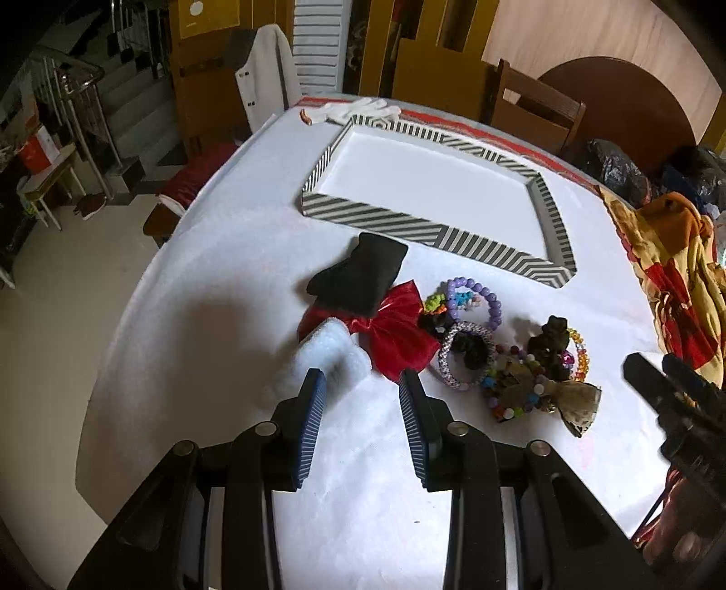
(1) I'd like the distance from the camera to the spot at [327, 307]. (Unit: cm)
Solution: Approximately 19.7 cm.
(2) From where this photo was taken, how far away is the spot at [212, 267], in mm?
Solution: Approximately 250 mm.
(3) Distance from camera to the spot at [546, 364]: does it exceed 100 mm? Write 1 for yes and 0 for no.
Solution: 1
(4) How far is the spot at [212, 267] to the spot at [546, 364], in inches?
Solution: They're about 13.7 in apart.
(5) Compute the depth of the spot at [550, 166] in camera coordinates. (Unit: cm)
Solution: Roughly 48.2 cm from the viewpoint.
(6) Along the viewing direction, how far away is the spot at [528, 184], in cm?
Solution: Looks like 39.0 cm.
